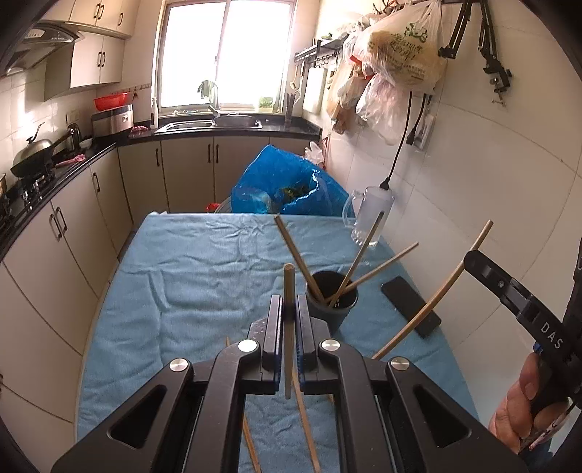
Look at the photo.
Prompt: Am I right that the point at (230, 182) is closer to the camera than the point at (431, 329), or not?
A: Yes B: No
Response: B

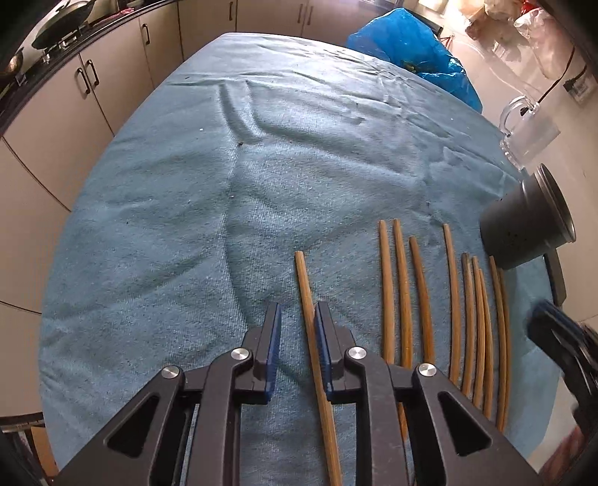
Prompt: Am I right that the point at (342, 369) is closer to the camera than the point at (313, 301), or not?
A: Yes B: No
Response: A

